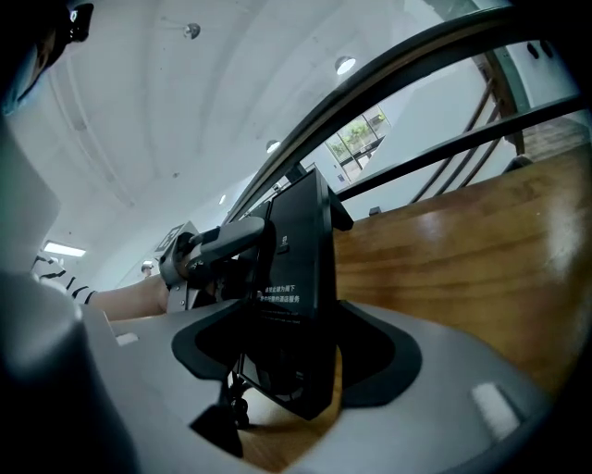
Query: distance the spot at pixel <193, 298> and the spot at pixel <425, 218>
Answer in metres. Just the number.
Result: 0.44
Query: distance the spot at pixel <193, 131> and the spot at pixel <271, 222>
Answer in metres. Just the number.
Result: 5.12
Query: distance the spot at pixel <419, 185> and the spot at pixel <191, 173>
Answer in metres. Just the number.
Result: 5.55
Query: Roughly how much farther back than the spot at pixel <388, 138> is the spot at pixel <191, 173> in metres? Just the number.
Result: 2.35
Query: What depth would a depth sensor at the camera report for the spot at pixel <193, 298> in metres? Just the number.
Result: 0.12
